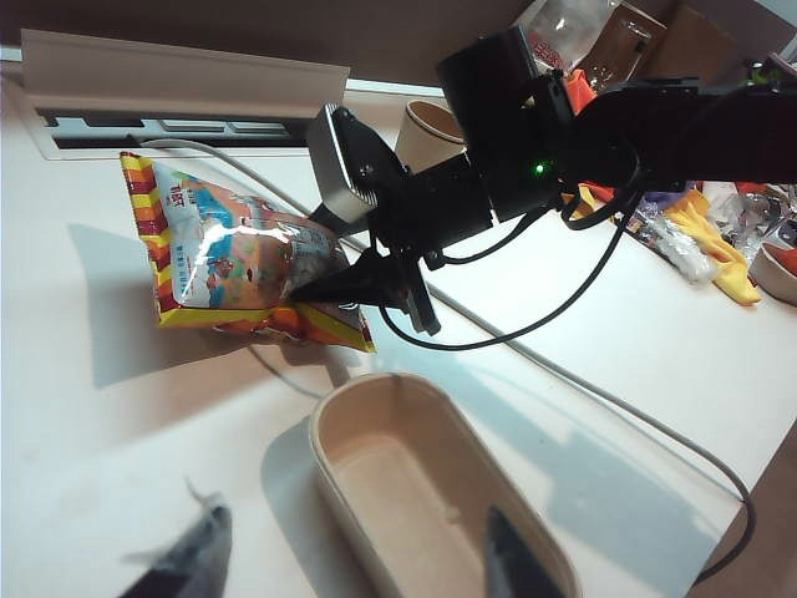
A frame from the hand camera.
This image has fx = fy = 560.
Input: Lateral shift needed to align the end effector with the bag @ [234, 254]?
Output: left by 9.5 centimetres
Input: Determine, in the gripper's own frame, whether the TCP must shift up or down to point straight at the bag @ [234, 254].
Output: down
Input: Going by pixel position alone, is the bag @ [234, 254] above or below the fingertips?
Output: above
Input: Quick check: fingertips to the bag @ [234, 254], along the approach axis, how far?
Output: 23.6 centimetres
